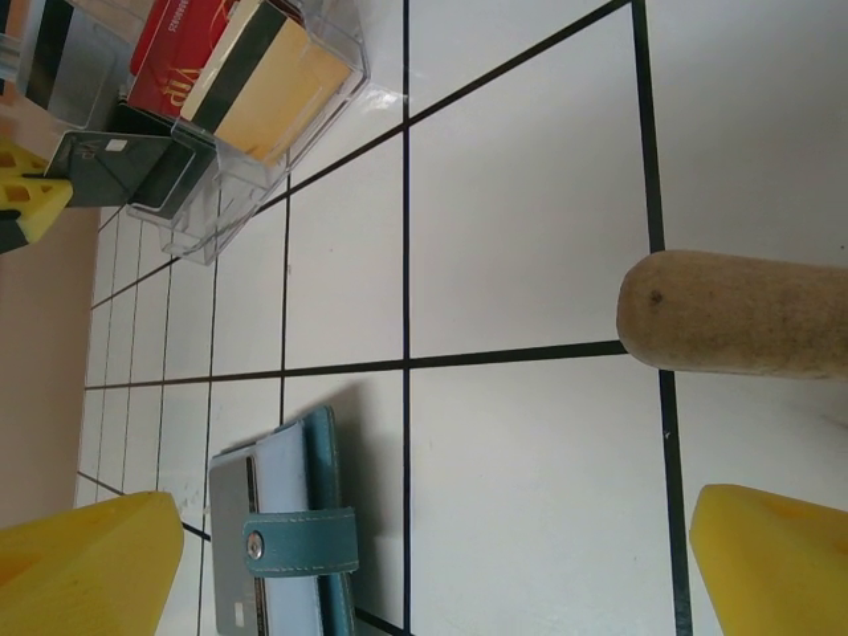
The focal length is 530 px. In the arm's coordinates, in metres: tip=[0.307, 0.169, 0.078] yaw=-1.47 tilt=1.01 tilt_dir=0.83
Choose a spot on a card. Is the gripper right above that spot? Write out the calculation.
Card: at (107, 164)
Where the gripper would land: (621, 488)
Offset right in the picture ~ -0.253 m
Offset up in the picture ~ 0.172 m
Picture right, in the arm's axes = (cos(yaw), sin(yaw)) = (cos(-1.47), sin(-1.47)) = (0.101, -0.995)
Picture up, in the arm's axes = (-sin(yaw), cos(yaw)) = (0.995, 0.101)
Move = offset right * picture right + offset up * picture up = -0.253 * (0.101, -0.995) + 0.172 * (0.995, 0.101) = (0.146, 0.269) m
Target = tip + move = (0.307, 0.169) + (0.146, 0.269) = (0.453, 0.438) m
Length of the move = sqrt(0.146**2 + 0.269**2) = 0.306 m
Lined up (within 0.02 m)? 0.306 >= 0.02, so no
